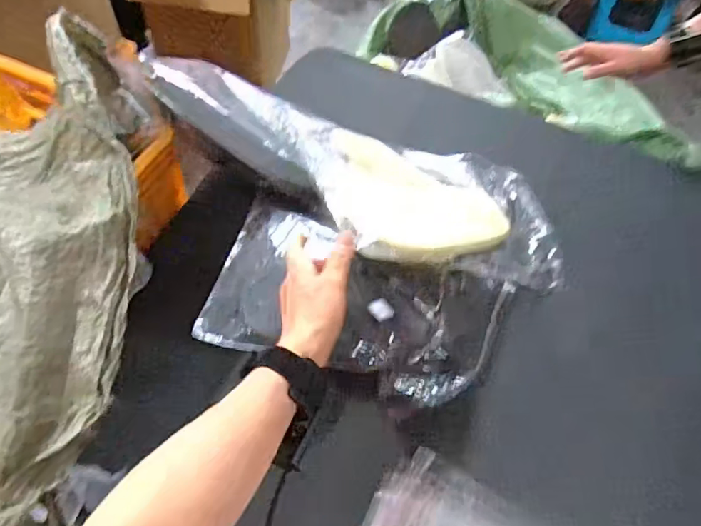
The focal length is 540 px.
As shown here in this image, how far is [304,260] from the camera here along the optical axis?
18.62 inches

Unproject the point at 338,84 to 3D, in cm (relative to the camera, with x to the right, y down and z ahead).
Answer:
(-2.3, -34.3, 104.6)

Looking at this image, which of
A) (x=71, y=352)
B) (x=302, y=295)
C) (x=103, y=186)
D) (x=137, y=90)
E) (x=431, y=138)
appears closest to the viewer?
(x=302, y=295)

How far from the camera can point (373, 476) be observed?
0.57 metres

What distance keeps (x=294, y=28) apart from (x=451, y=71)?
5.397ft

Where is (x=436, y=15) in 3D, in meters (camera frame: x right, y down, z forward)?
(0.197, -0.563, 1.233)

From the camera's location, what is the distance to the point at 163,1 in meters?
1.67

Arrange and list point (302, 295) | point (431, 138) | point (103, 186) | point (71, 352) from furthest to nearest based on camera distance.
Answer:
point (431, 138) > point (103, 186) > point (71, 352) > point (302, 295)

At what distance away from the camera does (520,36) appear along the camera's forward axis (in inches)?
54.79

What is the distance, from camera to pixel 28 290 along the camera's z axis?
19.15 inches

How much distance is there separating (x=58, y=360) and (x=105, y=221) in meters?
0.14

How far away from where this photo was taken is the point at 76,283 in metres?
0.51

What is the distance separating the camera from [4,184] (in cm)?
61.7

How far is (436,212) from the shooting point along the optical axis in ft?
2.23

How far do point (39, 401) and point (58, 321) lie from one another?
0.07 meters

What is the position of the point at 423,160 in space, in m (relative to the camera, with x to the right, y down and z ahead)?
(0.098, -0.137, 0.728)

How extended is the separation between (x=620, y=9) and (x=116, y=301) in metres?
2.71

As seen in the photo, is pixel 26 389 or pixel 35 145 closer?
pixel 26 389

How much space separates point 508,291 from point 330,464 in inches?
12.50

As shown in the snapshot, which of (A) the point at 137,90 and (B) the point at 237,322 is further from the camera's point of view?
(A) the point at 137,90

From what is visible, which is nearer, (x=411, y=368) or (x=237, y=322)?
(x=237, y=322)

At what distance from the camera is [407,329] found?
607 mm

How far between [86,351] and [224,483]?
0.25 meters
